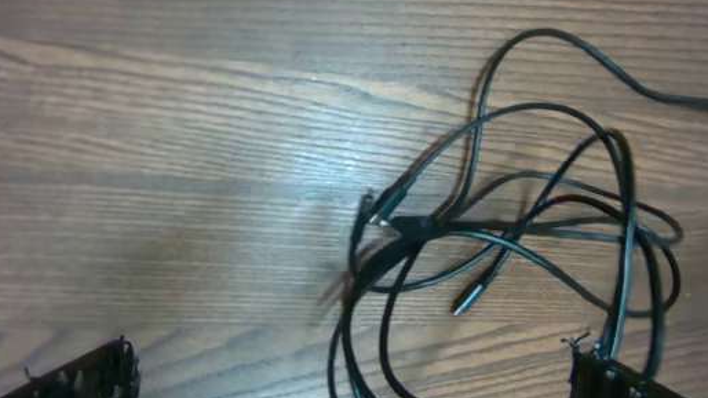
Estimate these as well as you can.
pixel x=440, y=137 z-depth (m) = 0.310
farther of pixel x=631, y=132 and pixel x=210, y=259 = pixel x=631, y=132
est. distance pixel x=219, y=24 to pixel x=532, y=50 (m) = 0.219
